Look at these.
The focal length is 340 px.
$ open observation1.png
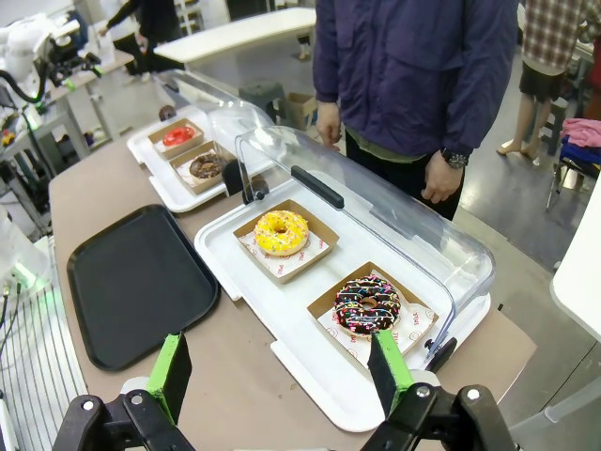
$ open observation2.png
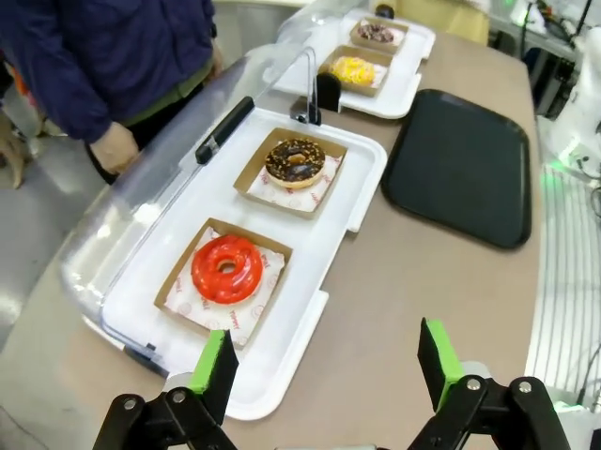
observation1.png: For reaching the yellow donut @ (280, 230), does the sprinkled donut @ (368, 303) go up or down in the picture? Up
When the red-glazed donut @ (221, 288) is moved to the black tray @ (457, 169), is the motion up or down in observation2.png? Up
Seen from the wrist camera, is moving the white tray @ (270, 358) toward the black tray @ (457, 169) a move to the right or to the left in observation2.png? Right
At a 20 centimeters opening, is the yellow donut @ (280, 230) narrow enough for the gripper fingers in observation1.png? Yes
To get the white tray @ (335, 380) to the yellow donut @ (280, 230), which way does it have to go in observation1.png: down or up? Up
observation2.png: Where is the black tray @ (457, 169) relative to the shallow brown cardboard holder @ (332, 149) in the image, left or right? Right
